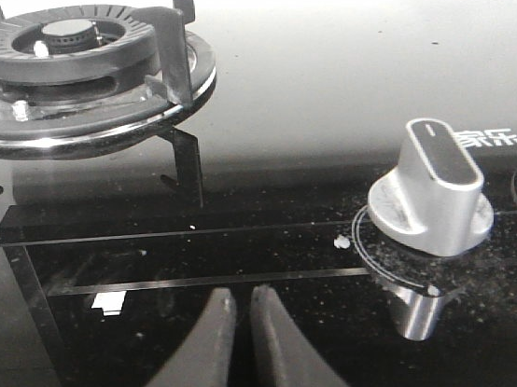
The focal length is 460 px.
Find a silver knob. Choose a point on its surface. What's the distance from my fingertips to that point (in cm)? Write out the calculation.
Where the fingertips would meet: pixel (242, 321), depth ≈ 11.6 cm
Silver knob: pixel (428, 204), depth ≈ 14.8 cm
Ahead = object depth − fingertip depth = 14.8 − 11.6 = 3.2 cm
Right of the fingertips ≈ 5.9 cm
Down from the fingertips ≈ -2.9 cm
Total distance = √(ahead² + right² + down²) = √(3.2² + 5.9² + (-2.9)²) = 7.3 cm
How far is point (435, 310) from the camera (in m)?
0.150
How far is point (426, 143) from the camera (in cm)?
15.8
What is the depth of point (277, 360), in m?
0.080
